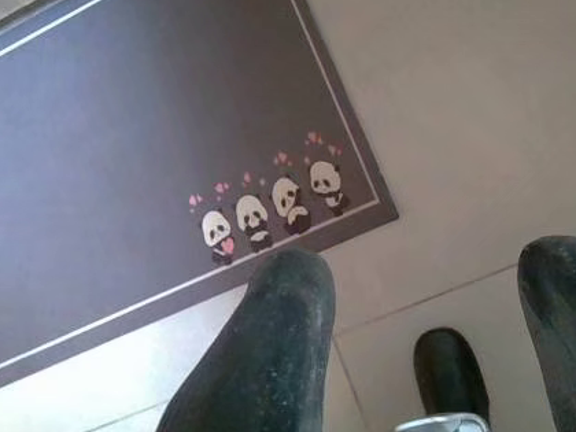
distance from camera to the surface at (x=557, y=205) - 0.595 m
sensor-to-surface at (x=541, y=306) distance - 0.084 m
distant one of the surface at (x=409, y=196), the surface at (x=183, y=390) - The surface at (x=409, y=196)
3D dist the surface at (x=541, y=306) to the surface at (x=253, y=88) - 0.645 m
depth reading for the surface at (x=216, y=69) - 0.716 m
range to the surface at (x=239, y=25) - 0.711 m
